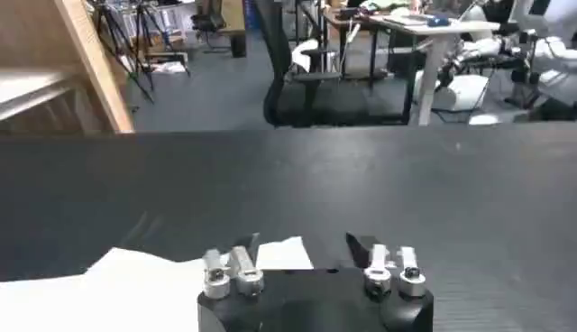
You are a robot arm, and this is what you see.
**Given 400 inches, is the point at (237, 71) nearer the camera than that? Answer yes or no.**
Yes.

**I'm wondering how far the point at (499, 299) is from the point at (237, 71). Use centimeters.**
445.6 centimeters.

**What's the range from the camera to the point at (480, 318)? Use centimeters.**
19.3 centimeters.

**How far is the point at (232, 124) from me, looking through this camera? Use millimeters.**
2673 millimeters.

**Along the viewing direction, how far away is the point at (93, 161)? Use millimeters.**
402 millimeters.

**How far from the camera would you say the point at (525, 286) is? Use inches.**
8.3 inches.

